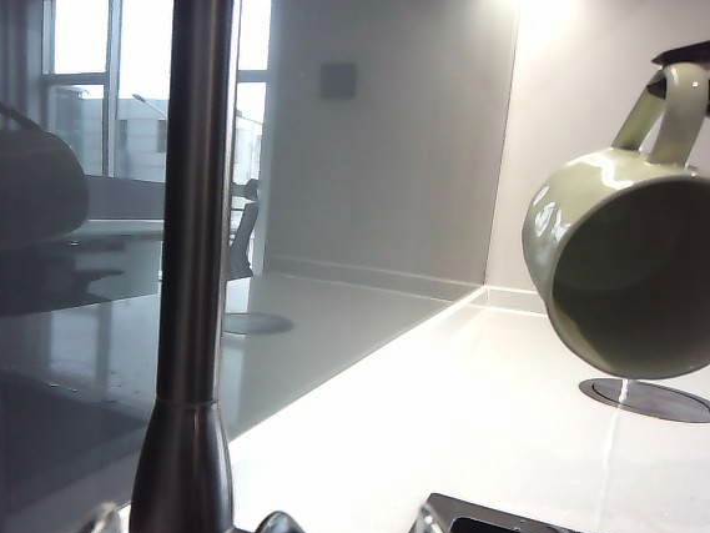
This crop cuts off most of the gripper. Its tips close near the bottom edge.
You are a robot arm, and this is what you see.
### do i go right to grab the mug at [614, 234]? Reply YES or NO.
YES.

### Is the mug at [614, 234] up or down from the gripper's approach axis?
Down.

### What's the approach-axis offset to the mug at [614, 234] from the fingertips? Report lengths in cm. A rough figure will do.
22 centimetres.

